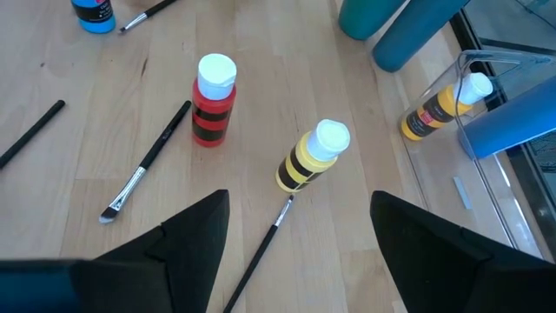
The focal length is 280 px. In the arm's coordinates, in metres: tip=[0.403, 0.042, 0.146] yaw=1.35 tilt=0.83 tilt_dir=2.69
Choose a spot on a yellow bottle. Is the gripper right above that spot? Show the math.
Yellow bottle: at (308, 156)
Spot straight below the gripper: (243, 250)
Error right in the picture ≈ 0.036 m
Error up in the picture ≈ 0.061 m
Picture right, in the arm's axes = (cos(yaw), sin(yaw)) = (cos(1.35), sin(1.35)) = (0.219, 0.976)
Picture up, in the arm's axes = (-sin(yaw), cos(yaw)) = (-0.976, 0.219)
Move = error right × picture right + error up × picture up = 0.036 × (0.219, 0.976) + 0.061 × (-0.976, 0.219) = (-0.052, 0.048) m
Goal = tip + move = (0.403, 0.042) + (-0.052, 0.048) = (0.351, 0.090) m
Distance to move = √((-0.052)² + 0.048²) = 0.071 m
Lined up (within 0.02 m)? 0.071 ≥ 0.02, so no
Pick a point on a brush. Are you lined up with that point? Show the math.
Brush: at (261, 253)
Spot straight below the gripper: (243, 250)
Error right in the picture ≈ 0.016 m
Error up in the picture ≈ -0.003 m
Picture right, in the arm's axes = (cos(yaw), sin(yaw)) = (cos(1.35), sin(1.35)) = (0.219, 0.976)
Picture up, in the arm's axes = (-sin(yaw), cos(yaw)) = (-0.976, 0.219)
Move = error right × picture right + error up × picture up = 0.016 × (0.219, 0.976) + (-0.003) × (-0.976, 0.219) = (0.006, 0.015) m
Goal = tip + move = (0.403, 0.042) + (0.006, 0.015) = (0.409, 0.057) m
Distance to move = √(0.006² + 0.015²) = 0.016 m
Lined up (within 0.02 m)? 0.016 < 0.02, so yes
